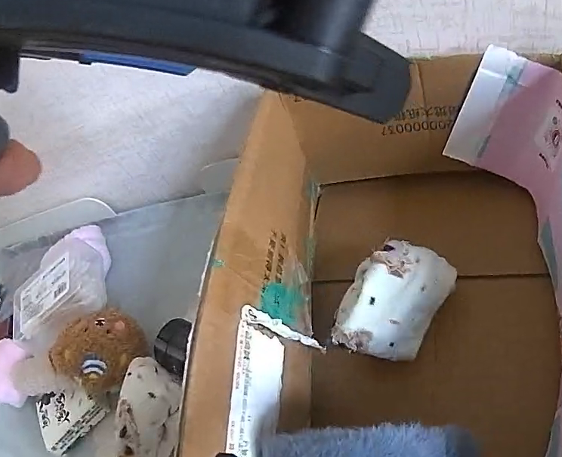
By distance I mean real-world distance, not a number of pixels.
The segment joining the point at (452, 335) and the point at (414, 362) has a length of 0.02 meters.
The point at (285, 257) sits 0.22 meters from the camera.
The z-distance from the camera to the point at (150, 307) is 0.31 meters.
